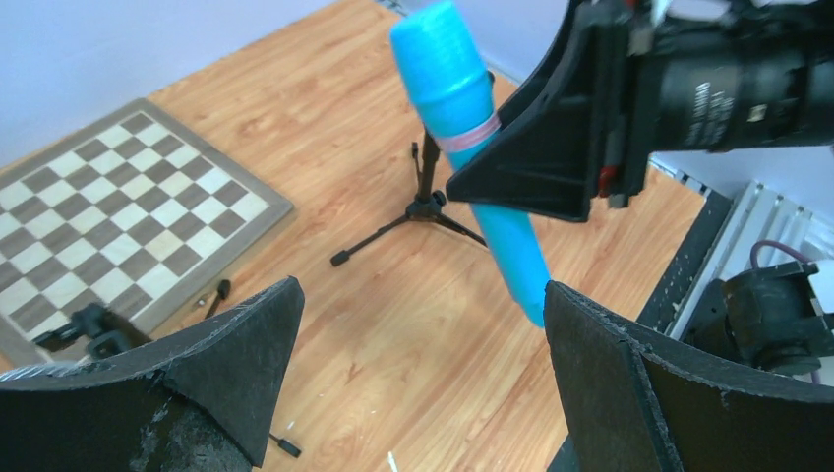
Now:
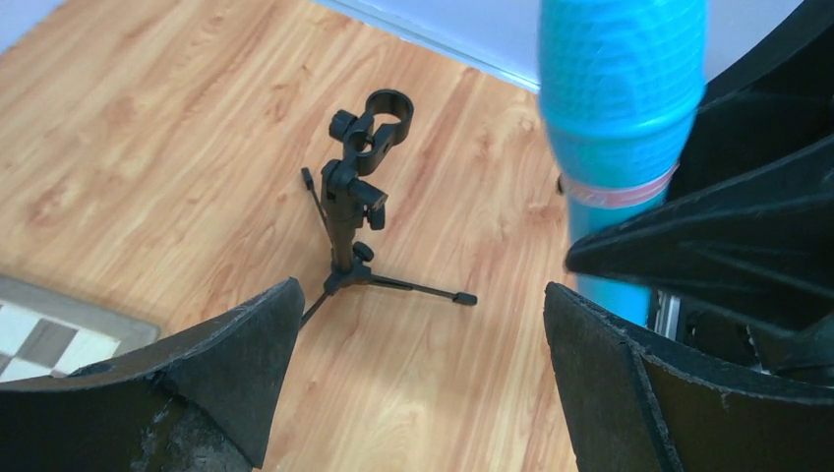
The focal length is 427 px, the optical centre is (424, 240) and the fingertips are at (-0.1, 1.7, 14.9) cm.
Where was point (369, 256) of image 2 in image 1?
[442, 201]
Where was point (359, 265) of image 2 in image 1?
[434, 203]
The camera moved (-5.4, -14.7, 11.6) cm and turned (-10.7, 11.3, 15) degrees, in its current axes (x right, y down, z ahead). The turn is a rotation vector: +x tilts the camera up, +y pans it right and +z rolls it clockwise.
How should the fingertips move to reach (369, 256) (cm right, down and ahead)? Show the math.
Same point in image 1: (442, 201)
Lens distortion: small
Corrected for the turn = (442, 201) rotated by (10.7, -11.3, -15) degrees = (335, 126)
Parallax in y = 126 - 256 = -130 px
Pixels from centre = 126 - 240 = -114 px
Depth = (focal length · move down - pixels from centre · move ahead) / parallax = (427 · (-14.7) - (-114) · 11.6) / (-130) = (-6276.9 - (-1322.4)) / (-130) = -4954.5 / (-130) = 38.1 cm
Right of the camera = (x - centre x) · depth / focal length = (369 - 424) · 38.1 / 427 = -4.9 cm
Down from the camera = (y - centre y) · depth / focal length = (256 - 240) · 38.1 / 427 = 1.4 cm
Offset = (right, down, depth) - fingertips = (-4.9, 1.4, 38.1) - (-0.1, 1.7, 14.9) = (-4.8, -0.3, 23.2) cm
Would closing now pinch that exact spot? no
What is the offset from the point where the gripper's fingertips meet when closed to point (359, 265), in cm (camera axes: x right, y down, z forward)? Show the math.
Same point in image 1: (434, 203)
Lens distortion: small
Corrected for the turn = (434, 203) rotated by (10.7, -11.3, -15) degrees = (327, 130)
Parallax in y = 130 - 265 = -135 px
Pixels from centre = 130 - 240 = -110 px
Depth = (focal length · move down - pixels from centre · move ahead) / parallax = (427 · (-14.7) - (-110) · 11.6) / (-135) = (-6276.9 - (-1276)) / (-135) = -5000.9 / (-135) = 37.0 cm
Right of the camera = (x - centre x) · depth / focal length = (359 - 424) · 37.0 / 427 = -5.6 cm
Down from the camera = (y - centre y) · depth / focal length = (265 - 240) · 37.0 / 427 = 2.2 cm
Offset = (right, down, depth) - fingertips = (-5.6, 2.2, 37.0) - (-0.1, 1.7, 14.9) = (-5.5, 0.5, 22.1) cm
Would closing now pinch that exact spot? no
